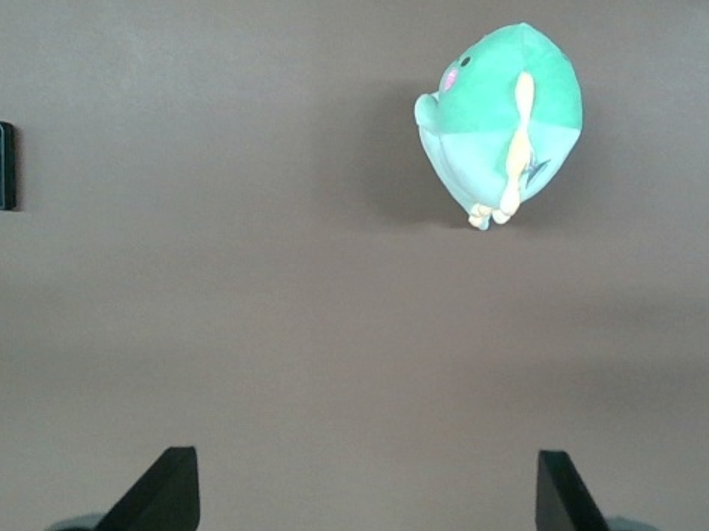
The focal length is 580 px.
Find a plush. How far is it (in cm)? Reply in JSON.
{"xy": [505, 118], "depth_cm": 37.9}
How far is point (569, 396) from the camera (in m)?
0.60
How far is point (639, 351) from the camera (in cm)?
59.8
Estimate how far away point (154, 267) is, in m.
0.58
